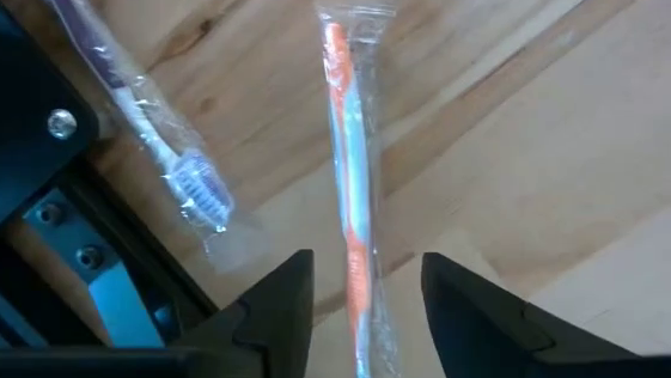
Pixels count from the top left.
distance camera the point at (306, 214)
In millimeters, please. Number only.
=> 159
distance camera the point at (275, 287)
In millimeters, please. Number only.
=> 77
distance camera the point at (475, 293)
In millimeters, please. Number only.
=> 76
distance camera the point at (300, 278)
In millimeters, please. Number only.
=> 83
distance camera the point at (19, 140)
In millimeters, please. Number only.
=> 131
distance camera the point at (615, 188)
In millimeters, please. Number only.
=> 163
